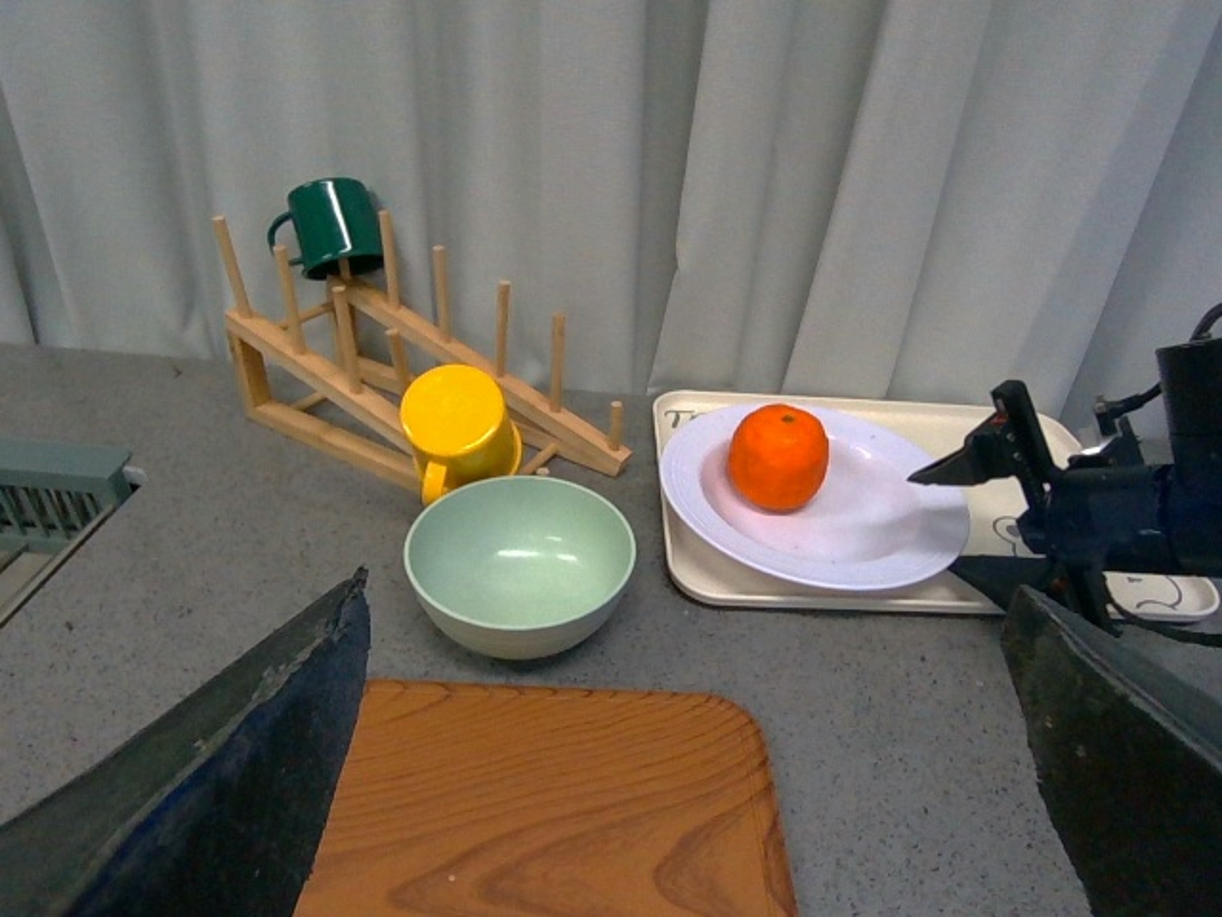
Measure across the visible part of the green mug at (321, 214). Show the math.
Real size ≈ 8.0 cm
Edge pixels: (317, 181), (329, 276)
Size in pixels = √((329 − 317)² + (276 − 181)²) = 96 px
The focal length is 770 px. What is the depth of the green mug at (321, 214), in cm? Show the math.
Depth = focal length × real size ÷ size in pixels = 770 × 8.0 ÷ 96 = 64.2 cm
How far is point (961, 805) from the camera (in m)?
0.395
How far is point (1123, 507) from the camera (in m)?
0.407
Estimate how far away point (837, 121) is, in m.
0.612
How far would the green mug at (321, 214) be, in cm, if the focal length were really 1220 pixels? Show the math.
Depth = focal length × real size ÷ size in pixels = 1220 × 8.0 ÷ 96 = 101.7 cm
